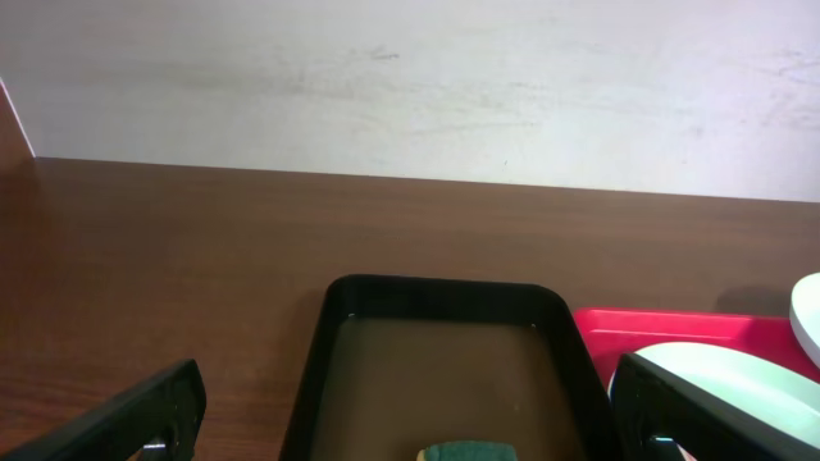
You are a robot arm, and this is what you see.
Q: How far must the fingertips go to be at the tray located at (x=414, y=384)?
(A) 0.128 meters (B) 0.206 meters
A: (B) 0.206 meters
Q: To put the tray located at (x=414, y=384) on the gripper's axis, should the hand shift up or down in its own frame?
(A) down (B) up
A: (A) down
